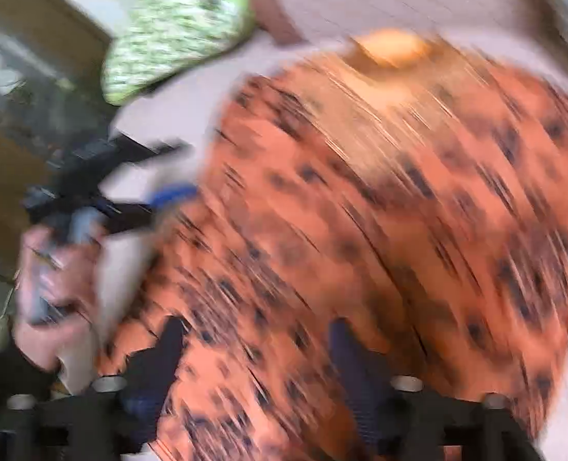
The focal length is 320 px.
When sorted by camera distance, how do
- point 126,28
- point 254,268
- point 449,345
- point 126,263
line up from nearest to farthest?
1. point 449,345
2. point 254,268
3. point 126,263
4. point 126,28

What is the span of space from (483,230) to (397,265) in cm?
7.2

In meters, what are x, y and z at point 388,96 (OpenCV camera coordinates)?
(0.111, -0.139, 0.301)

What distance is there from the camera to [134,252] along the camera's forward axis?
401 millimetres

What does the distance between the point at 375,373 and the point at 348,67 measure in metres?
0.350

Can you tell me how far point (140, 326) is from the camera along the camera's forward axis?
34.5cm

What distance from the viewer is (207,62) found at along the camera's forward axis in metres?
0.578

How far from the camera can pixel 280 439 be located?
0.202 meters

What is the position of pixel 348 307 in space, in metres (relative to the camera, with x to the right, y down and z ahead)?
(0.049, 0.057, 0.231)

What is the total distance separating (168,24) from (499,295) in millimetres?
656

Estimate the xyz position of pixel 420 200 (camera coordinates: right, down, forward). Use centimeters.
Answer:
(11.1, -2.4, 24.2)

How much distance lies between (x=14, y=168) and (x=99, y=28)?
638 mm

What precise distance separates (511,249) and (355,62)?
270mm

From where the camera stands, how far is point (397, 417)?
2.76 inches

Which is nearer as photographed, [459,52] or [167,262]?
[459,52]

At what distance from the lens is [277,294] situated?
0.270 m

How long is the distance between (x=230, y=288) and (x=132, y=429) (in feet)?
0.780

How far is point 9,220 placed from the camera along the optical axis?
33.93 inches

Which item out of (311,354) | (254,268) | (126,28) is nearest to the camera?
(311,354)

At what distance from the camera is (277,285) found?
0.901ft

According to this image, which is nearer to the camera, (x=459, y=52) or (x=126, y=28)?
(x=459, y=52)

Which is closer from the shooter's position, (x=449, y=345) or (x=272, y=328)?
(x=449, y=345)

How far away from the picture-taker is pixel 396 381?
0.081 m
